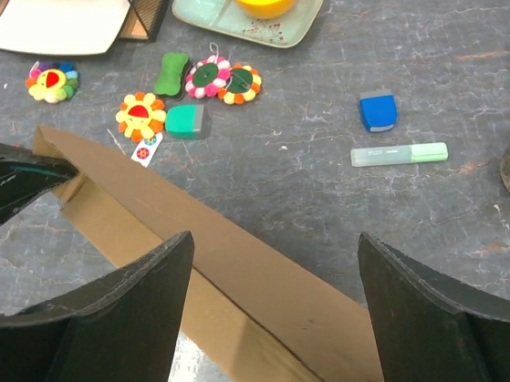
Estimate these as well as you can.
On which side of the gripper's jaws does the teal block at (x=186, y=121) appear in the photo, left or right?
left

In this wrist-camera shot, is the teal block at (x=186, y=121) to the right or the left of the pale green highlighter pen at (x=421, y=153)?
left

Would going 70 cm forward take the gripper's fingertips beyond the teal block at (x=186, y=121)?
yes

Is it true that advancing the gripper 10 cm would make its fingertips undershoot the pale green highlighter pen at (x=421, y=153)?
yes

